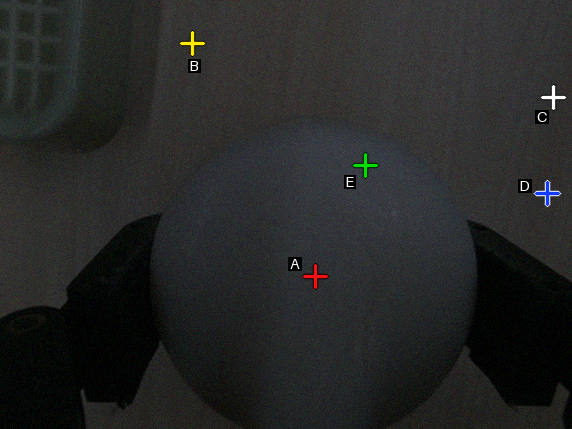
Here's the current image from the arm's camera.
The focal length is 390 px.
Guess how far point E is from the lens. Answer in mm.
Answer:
Approximately 69 millimetres
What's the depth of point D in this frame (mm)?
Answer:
Approximately 156 millimetres
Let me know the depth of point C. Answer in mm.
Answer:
Approximately 153 millimetres
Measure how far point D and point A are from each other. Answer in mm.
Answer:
Approximately 134 millimetres
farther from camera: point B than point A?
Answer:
Yes
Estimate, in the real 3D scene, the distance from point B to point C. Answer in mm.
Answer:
Approximately 140 millimetres
